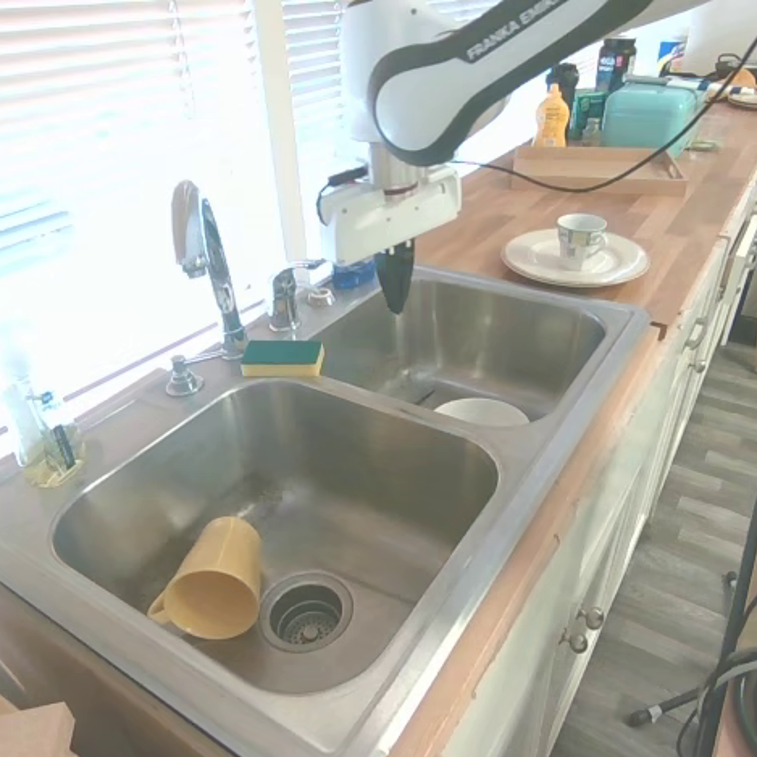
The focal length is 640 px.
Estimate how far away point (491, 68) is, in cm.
50.8
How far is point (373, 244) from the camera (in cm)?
72.6
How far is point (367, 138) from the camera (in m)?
0.664
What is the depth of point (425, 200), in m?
0.753
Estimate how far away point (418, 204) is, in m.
0.748
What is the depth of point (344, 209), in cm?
67.8
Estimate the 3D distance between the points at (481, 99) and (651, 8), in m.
0.137
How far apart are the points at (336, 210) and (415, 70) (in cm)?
18.4
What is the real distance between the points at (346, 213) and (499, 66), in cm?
23.3
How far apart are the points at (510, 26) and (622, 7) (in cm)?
8.1
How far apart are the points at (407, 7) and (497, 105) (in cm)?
12.5
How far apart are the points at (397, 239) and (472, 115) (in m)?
0.230
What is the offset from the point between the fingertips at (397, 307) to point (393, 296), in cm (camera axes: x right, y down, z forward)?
-0.6, -1.1, -2.4
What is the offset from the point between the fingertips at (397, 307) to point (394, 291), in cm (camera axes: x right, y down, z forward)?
-0.4, -1.6, -3.2
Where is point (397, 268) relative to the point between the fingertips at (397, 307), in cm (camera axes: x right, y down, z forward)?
0.0, -4.2, -4.4
